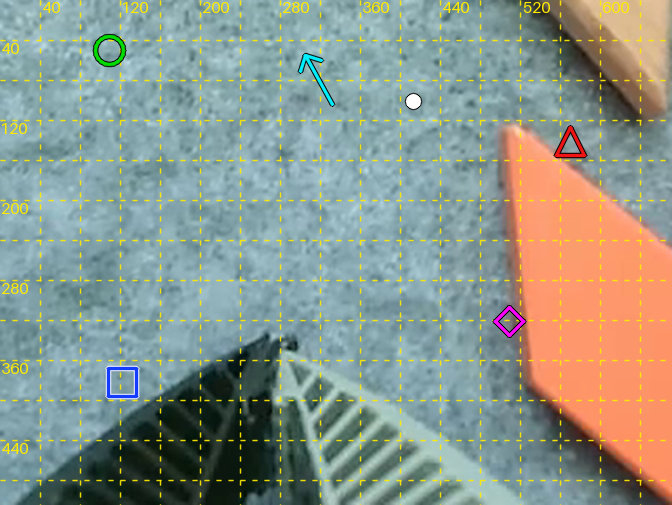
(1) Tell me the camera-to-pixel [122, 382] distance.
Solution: Approx. 0.133 m.
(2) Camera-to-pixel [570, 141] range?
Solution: Approx. 0.132 m.
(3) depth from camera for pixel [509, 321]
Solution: Approx. 0.131 m.
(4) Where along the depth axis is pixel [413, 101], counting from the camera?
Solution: Approx. 0.133 m.
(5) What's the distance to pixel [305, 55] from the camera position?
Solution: Approx. 0.133 m.
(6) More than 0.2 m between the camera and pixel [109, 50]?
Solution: No.
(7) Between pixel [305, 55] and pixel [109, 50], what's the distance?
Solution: Approx. 0.028 m.
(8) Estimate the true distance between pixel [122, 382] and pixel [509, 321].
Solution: Approx. 0.055 m.
